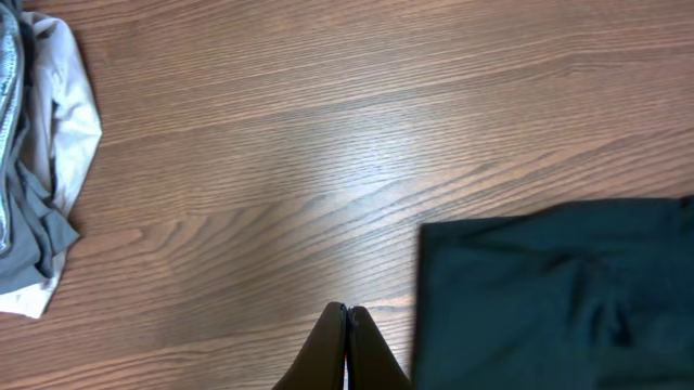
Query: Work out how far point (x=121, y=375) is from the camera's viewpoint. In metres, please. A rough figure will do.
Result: approx. 0.34 metres
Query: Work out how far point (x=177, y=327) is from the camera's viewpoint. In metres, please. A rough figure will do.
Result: approx. 0.35 metres
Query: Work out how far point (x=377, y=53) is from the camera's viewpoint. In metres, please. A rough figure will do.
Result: approx. 0.37 metres
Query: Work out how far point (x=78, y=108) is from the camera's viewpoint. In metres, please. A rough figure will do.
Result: approx. 0.33 metres
